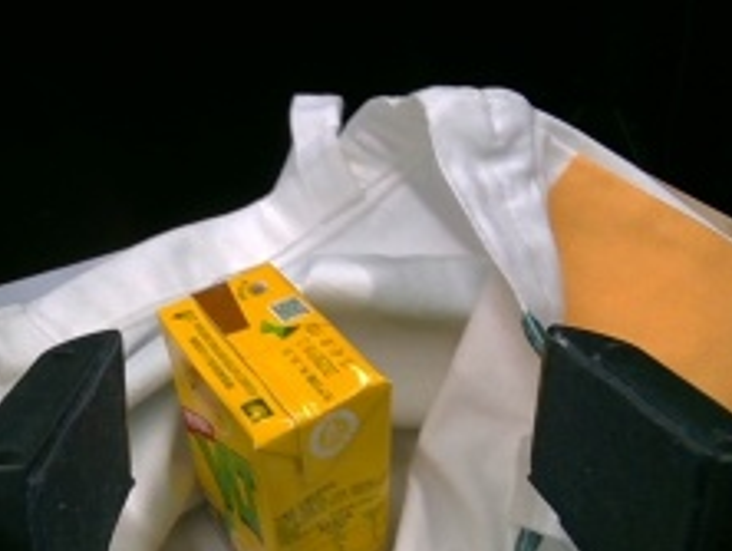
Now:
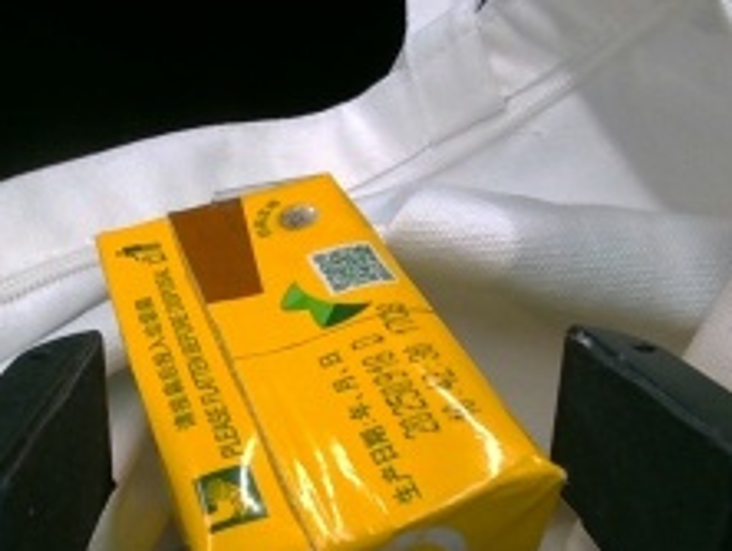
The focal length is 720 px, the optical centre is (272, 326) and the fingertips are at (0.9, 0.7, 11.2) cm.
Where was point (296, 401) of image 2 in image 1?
[276, 370]
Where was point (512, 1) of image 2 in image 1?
[358, 133]
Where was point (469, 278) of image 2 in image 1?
[351, 306]
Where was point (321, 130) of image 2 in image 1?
[247, 221]
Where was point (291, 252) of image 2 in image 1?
[259, 305]
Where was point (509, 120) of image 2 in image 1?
[367, 203]
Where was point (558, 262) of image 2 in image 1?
[396, 292]
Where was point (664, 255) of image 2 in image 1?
[451, 281]
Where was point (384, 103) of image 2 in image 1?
[286, 199]
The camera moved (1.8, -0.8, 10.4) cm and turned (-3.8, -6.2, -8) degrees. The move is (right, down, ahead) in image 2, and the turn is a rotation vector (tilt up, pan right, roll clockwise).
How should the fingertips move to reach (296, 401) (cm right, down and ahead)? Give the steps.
In image 1: (276, 370)
Lens distortion: small
Corrected for the turn = (276, 370) rotated by (3.8, 6.2, 8) degrees = (351, 328)
Parallax in y = 328 − 401 = -73 px
Pixels from centre = 328 − 326 = 2 px
Depth = (focal length × move down − pixels from centre × move ahead) / parallax = (720 × (-0.8) − 2 × 10.4) / (-73) = (-576 − 20.8) / (-73) = -596.8 / (-73) = 8.2 cm
Right of the camera = (x − centre x) × depth / focal length = (296 − 272) × 8.2 / 720 = 0.3 cm
Down from the camera = (y − centre y) × depth / focal length = (401 − 326) × 8.2 / 720 = 0.9 cm
From the fingertips = (right, down, depth) − fingertips = (0.3, 0.9, 8.2) − (0.9, 0.7, 11.2) = (-0.6, 0.2, -3.0) cm
Is that point where the fingertips would close? maybe
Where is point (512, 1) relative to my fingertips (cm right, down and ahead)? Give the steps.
In image 1: (358, 133)
Lens distortion: small
Corrected for the turn = (358, 133) rotated by (3.8, 6.2, 8) degrees = (472, 96)
Parallax in y = 96 − 1 = 95 px
Pixels from centre = 96 − 326 = -230 px
Depth = (focal length × move down − pixels from centre × move ahead) / parallax = (720 × (-0.8) − (-230) × 10.4) / 95 = (-576 − (-2392)) / 95 = 1816 / 95 = 19.1 cm
Right of the camera = (x − centre x) × depth / focal length = (512 − 272) × 19.1 / 720 = 6.4 cm
Down from the camera = (y − centre y) × depth / focal length = (1 − 326) × 19.1 / 720 = -8.6 cm
From the fingertips = (right, down, depth) − fingertips = (6.4, -8.6, 19.1) − (0.9, 0.7, 11.2) = (5.5, -9.3, 7.9) cm
Is that point where the fingertips would close? no
